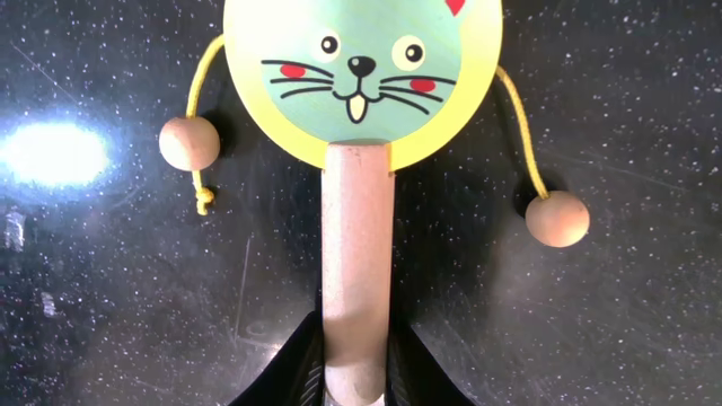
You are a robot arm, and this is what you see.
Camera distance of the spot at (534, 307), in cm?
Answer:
9.8
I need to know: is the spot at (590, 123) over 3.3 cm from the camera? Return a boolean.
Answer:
True
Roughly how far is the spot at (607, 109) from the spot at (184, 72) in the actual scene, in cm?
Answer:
9.7
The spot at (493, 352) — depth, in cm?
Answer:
10.4
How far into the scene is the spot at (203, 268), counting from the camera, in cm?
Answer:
10.4
